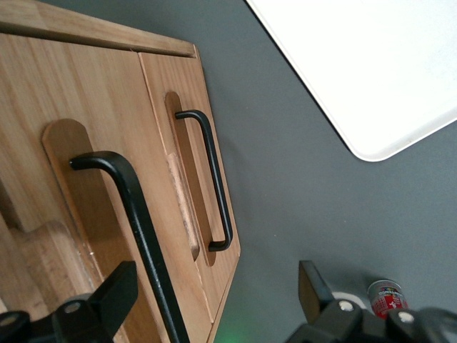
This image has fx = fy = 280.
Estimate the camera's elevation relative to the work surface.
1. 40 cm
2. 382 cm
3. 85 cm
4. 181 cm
1.
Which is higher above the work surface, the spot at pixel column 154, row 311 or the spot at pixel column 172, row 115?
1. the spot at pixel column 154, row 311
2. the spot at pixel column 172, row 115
1.
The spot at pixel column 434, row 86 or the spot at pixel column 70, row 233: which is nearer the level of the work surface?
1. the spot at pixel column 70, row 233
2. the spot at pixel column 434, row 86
2.
